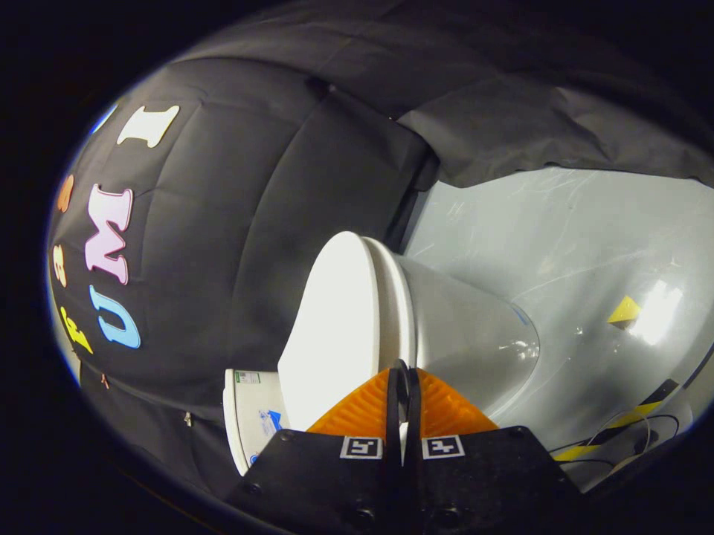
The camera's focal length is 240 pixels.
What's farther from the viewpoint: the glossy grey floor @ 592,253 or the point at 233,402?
the point at 233,402
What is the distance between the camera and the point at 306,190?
683 mm
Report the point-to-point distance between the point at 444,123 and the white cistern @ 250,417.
1020 mm
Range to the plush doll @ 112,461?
can't see any plush doll
